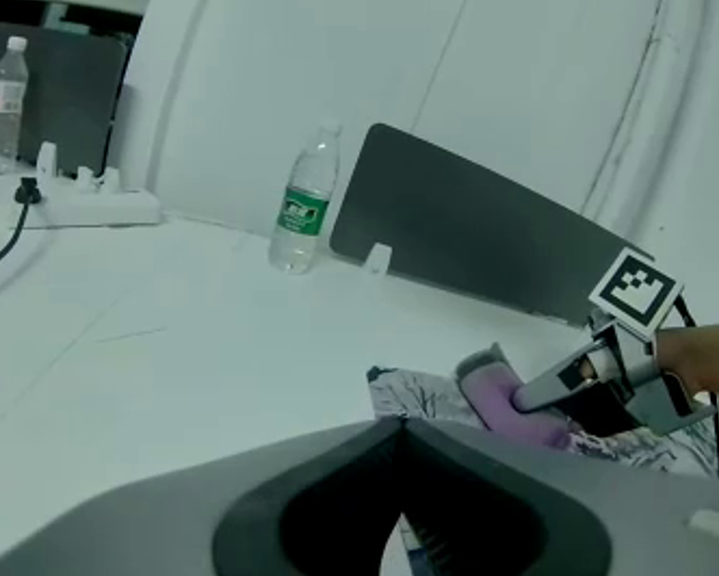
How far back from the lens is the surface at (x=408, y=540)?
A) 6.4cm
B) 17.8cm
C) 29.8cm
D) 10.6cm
B

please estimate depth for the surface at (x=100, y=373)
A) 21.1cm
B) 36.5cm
A

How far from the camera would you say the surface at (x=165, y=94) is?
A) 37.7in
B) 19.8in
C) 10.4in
B

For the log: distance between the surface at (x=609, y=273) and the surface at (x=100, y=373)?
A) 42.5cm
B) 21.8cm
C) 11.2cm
A

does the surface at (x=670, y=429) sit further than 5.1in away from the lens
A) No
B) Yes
B

